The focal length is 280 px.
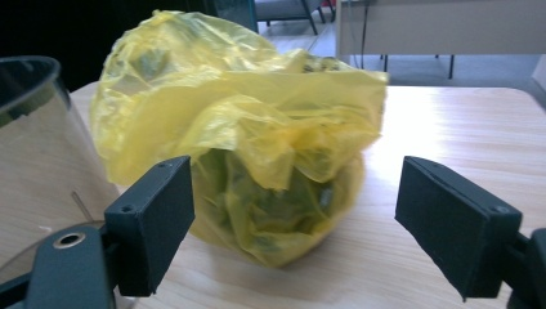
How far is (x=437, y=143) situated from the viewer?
312mm

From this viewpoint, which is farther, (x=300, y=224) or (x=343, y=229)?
(x=343, y=229)

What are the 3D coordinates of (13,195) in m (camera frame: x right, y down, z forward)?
(-0.134, 0.021, 0.144)

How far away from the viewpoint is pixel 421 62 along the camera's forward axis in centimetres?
213.9

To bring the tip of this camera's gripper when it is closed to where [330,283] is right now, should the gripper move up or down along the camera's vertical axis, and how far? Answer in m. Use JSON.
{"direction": "down", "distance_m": 0.087}

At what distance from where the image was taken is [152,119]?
6.76 inches

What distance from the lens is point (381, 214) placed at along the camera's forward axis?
0.799ft

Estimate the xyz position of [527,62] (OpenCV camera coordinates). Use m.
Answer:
(1.756, -0.633, 1.918)

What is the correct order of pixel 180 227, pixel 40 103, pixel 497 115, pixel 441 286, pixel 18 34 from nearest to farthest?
pixel 180 227 → pixel 40 103 → pixel 441 286 → pixel 497 115 → pixel 18 34

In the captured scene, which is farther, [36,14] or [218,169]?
[36,14]

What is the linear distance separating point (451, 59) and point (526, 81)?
44.9 centimetres

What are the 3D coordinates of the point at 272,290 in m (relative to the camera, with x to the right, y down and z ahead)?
(0.000, 0.099, 0.202)

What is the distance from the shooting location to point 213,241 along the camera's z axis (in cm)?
20.6

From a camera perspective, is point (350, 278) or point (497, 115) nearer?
point (350, 278)

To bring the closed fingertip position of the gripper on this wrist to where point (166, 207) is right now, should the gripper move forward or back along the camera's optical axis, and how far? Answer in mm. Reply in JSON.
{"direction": "back", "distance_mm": 35}

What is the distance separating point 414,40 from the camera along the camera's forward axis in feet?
4.43

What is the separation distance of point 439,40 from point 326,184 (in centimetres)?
146.9

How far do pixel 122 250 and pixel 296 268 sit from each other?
0.17 meters

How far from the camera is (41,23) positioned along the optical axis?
43.08 inches

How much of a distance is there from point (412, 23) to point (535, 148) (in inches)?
49.16

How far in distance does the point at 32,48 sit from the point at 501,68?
8.602ft

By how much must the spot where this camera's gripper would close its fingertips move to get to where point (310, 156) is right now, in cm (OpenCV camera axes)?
(1.4, -0.5, 5.5)

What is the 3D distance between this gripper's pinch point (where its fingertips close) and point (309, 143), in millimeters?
56

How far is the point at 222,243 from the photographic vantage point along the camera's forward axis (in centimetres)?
20.3

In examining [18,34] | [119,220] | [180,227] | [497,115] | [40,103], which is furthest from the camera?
[18,34]

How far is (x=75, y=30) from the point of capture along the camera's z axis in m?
1.20

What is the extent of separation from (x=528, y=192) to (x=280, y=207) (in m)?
0.23
